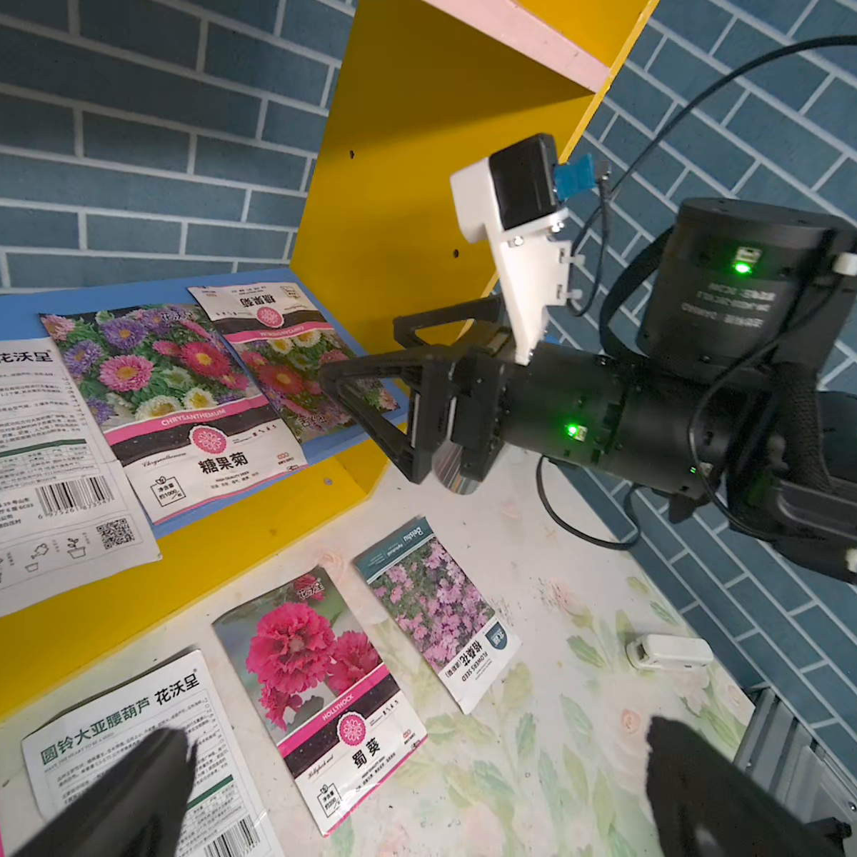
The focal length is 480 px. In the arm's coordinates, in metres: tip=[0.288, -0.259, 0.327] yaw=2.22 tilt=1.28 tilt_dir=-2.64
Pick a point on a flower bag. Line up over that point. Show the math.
Flower bag: at (463, 638)
Where the gripper would land: below the image
Error right in the image ≈ 0.202 m
Error up in the image ≈ 0.190 m
Image right, in the arm's axes = (cos(yaw), sin(yaw)) = (cos(2.22), sin(2.22)) = (-0.605, 0.797)
Image up, in the arm's axes = (-sin(yaw), cos(yaw)) = (-0.797, -0.605)
Move = error right × image right + error up × image up = 0.202 × (-0.605, 0.797) + 0.190 × (-0.797, -0.605) = (-0.274, 0.046) m
Target = tip + move = (0.288, -0.259) + (-0.274, 0.046) = (0.014, -0.213) m
Length of the move = √((-0.274)² + 0.046²) = 0.278 m
Lined up to begin with (within 0.02 m)? 0.278 ≥ 0.02, so no
